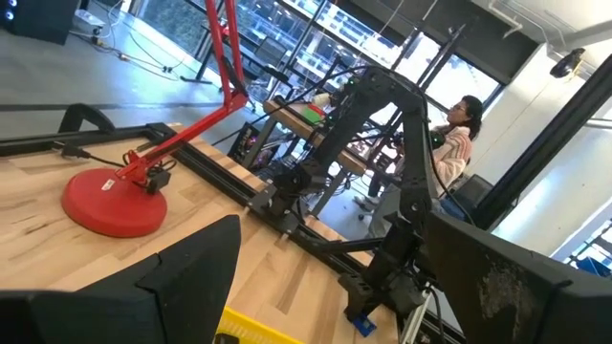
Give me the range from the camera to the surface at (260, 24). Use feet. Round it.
approximately 15 feet

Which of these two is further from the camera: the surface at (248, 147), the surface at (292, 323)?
the surface at (248, 147)

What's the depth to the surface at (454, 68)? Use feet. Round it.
approximately 15 feet

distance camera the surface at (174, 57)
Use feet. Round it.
approximately 17 feet

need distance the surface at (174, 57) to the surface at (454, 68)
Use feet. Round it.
approximately 14 feet

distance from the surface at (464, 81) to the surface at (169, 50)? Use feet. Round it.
approximately 15 feet

